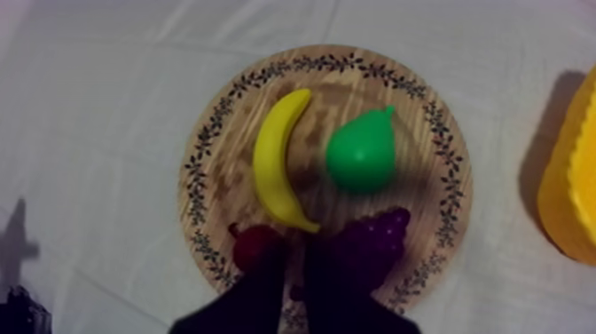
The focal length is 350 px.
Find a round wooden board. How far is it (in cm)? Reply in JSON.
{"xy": [358, 82], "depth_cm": 36.0}
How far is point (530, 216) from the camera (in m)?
0.31
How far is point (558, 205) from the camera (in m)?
0.24
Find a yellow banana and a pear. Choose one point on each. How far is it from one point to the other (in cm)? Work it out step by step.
Yellow banana: pixel (278, 198), depth ~ 32.3 cm
Pear: pixel (361, 147), depth ~ 30.3 cm
Gap in the image plane ~ 8.9 cm
Depth gap = 32.3 - 30.3 = 2.0 cm
Straight-line distance = sqrt(gap in the image plane**2 + depth gap**2) = sqrt(8.9**2 + 2.0**2) = 9.1 cm
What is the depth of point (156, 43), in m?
0.43
